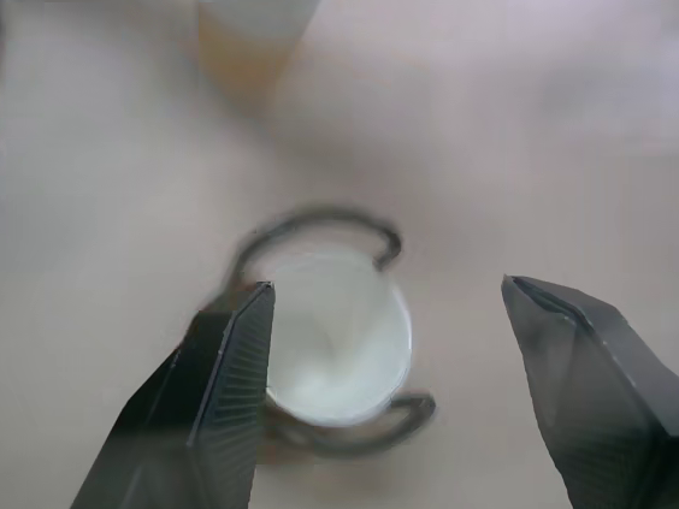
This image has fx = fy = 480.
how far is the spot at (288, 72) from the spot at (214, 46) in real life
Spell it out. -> six centimetres
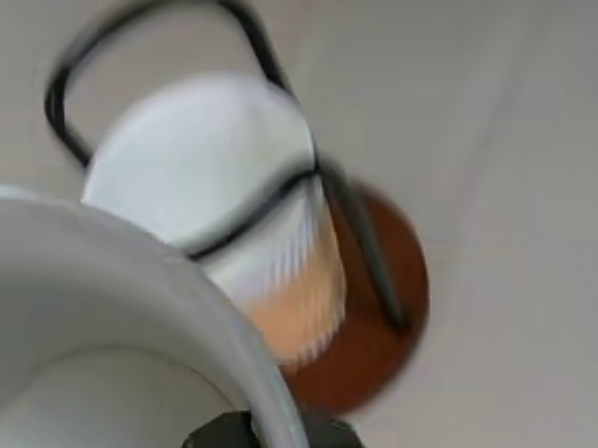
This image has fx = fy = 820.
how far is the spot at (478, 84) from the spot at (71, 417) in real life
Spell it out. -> twenty-four centimetres
